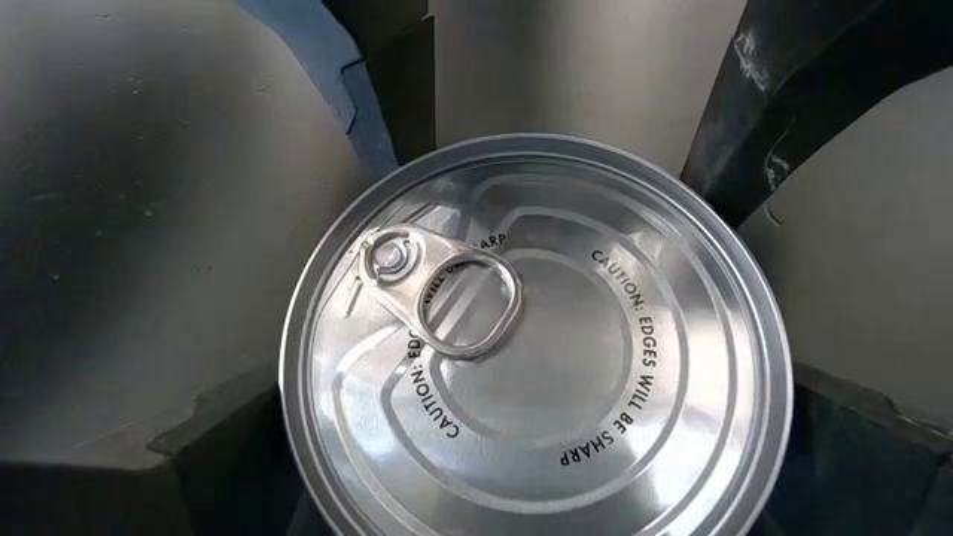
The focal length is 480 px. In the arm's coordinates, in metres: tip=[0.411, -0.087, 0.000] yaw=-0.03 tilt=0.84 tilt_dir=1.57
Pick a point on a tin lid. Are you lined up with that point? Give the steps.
Tin lid: pixel (590, 416)
Going straight down, the gripper lands at: (525, 357)
Error right in the image ≈ 0.009 m
Error up in the image ≈ -0.019 m
Image right, in the arm's axes = (cos(yaw), sin(yaw)) = (cos(-0.03), sin(-0.03)) = (1.000, -0.030)
Image up, in the arm's axes = (-sin(yaw), cos(yaw)) = (0.030, 1.000)
Move = error right × image right + error up × image up = 0.009 × (1.000, -0.030) + (-0.019) × (0.030, 1.000) = (0.008, -0.019) m
Goal = tip + move = (0.411, -0.087) + (0.008, -0.019) = (0.419, -0.106) m
Distance to move = √(0.008² + (-0.019)²) = 0.021 m
Lined up (within 0.02 m)? 0.021 ≥ 0.02, so no
